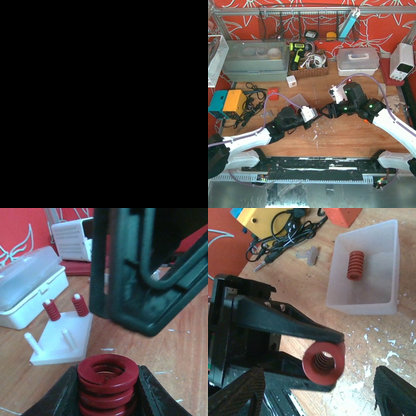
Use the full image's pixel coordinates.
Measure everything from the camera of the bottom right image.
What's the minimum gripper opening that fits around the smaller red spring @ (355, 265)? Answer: The breadth of the smaller red spring @ (355, 265) is about 2.9 cm.
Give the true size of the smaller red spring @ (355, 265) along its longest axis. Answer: The object referred to as the smaller red spring @ (355, 265) is roughly 6.0 cm long.
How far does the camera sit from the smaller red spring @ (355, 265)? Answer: The distance between the lens and the smaller red spring @ (355, 265) is 34.0 cm.
